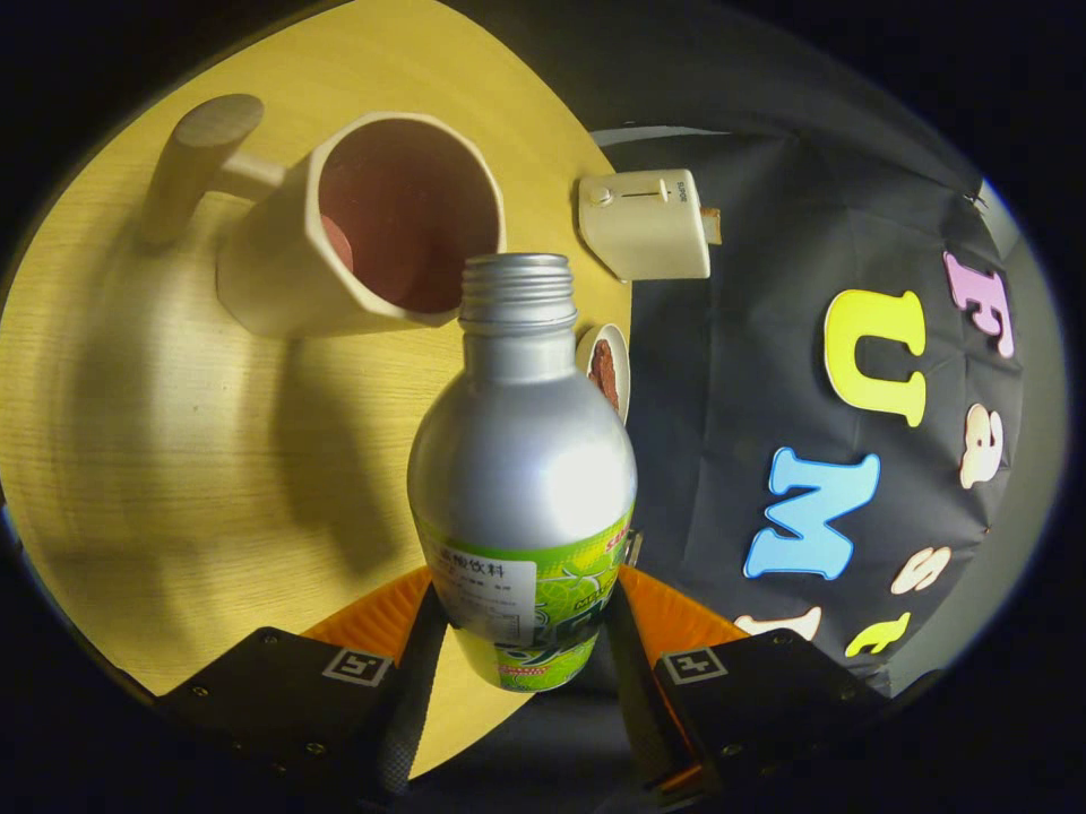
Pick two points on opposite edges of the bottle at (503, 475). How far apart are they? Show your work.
Real size ≈ 5.8 cm
Edges: (410, 500), (629, 442)
Size in the image = √((629 − 410)² + (500 − 442)²) = 227 px
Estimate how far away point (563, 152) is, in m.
0.428
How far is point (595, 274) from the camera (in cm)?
54.3
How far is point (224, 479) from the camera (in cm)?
15.8
